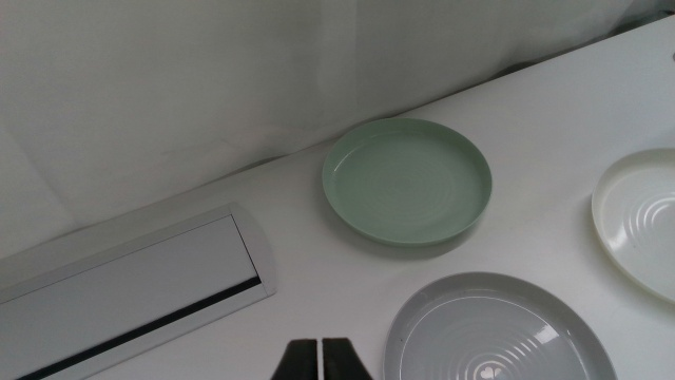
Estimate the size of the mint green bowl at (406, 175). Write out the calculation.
Real span ≈ 18.5 cm
Edge pixels: (323, 182), (490, 182)
Span in pixels = 490 - 323 = 167 px
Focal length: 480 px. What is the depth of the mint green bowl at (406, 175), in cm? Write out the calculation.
Distance = focal length · real span / span in pixels = 480 · 18.5 / 167 = 53.2 cm
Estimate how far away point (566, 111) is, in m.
0.588
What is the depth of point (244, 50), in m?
0.434
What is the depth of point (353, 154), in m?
0.575
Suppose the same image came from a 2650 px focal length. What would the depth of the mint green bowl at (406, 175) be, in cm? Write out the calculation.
Distance = focal length · real span / span in pixels = 2650 · 18.5 / 167 = 293.6 cm
